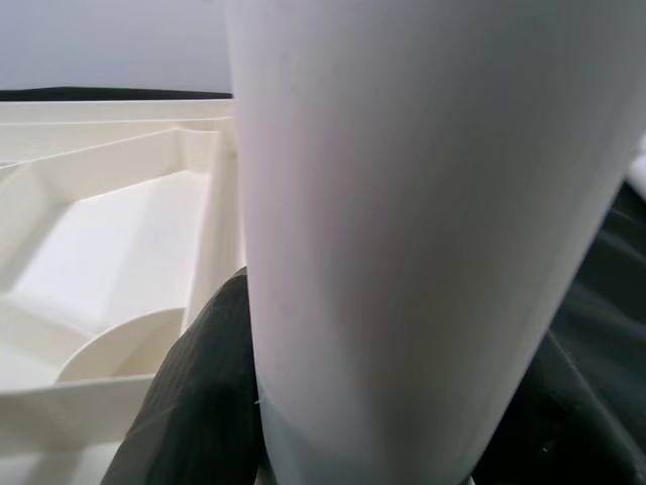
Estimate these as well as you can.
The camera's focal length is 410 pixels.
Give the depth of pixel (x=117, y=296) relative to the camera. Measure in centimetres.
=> 19.5cm
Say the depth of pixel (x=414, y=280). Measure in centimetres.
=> 4.9cm
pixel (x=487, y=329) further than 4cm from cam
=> yep
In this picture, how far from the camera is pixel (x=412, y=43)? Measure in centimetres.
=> 3.9cm
